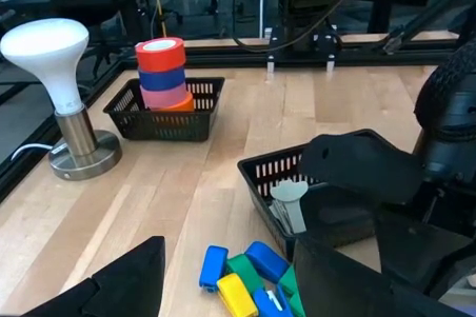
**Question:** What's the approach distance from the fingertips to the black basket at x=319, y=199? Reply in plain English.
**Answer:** About 25.6 centimeters along the axis.

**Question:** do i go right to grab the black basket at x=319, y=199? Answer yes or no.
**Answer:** yes

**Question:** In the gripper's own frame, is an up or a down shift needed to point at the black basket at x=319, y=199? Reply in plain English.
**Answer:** It's down.

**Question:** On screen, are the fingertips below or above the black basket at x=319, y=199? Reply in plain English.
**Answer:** In the picture, the fingertips are below the black basket at x=319, y=199.

